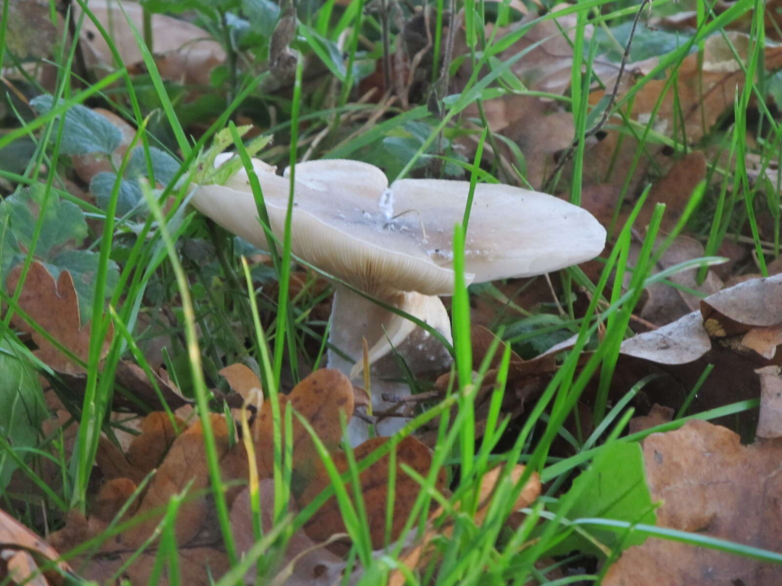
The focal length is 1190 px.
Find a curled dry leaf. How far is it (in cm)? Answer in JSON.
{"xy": [320, 416], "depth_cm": 27.5}
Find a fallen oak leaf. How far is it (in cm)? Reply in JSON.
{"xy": [180, 479], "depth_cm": 26.6}
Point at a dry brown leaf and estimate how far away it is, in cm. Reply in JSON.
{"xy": [373, 490], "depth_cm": 26.3}
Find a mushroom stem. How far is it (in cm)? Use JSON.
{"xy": [382, 345], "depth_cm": 35.1}
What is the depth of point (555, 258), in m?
0.32
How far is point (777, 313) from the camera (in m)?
0.32
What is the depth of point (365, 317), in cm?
35.9
